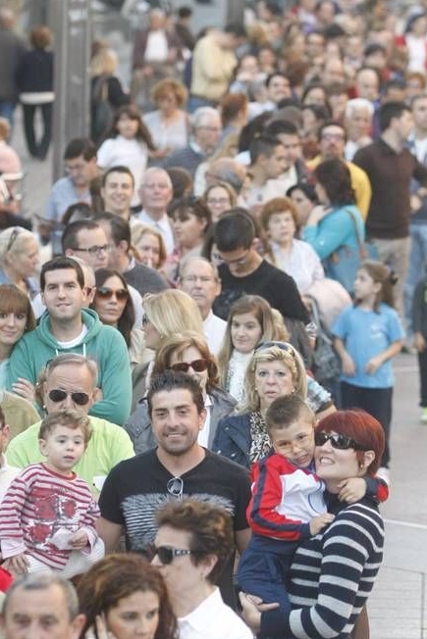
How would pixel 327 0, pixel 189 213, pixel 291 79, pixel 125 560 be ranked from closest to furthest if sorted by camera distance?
pixel 125 560, pixel 189 213, pixel 291 79, pixel 327 0

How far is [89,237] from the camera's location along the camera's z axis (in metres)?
22.6

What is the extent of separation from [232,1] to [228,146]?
142 ft

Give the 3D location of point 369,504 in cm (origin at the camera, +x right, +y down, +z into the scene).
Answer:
(51, 60, 1481)

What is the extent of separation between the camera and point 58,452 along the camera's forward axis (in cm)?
1607

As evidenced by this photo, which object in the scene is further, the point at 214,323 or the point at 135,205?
the point at 135,205

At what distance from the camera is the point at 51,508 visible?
15890 millimetres

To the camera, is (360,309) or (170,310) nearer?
(170,310)

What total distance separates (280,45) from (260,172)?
30.1m

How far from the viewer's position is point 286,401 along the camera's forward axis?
53.5 feet

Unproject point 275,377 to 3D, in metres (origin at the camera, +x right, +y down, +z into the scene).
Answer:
(0.25, 0.23, 18.31)

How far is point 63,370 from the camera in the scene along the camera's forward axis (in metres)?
17.4

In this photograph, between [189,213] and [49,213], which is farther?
[49,213]

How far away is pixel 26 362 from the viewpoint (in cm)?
2006

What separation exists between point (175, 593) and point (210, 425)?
586cm

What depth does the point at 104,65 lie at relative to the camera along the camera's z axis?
42.2 m

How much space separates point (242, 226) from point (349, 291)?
6624 mm

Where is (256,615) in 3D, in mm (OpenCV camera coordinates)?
(138, 951, 14593)

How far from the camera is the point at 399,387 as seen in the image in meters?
33.4

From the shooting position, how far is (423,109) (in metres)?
36.0

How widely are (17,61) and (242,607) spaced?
3790 centimetres

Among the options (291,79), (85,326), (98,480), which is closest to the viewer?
(98,480)

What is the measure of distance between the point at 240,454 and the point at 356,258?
1059 centimetres
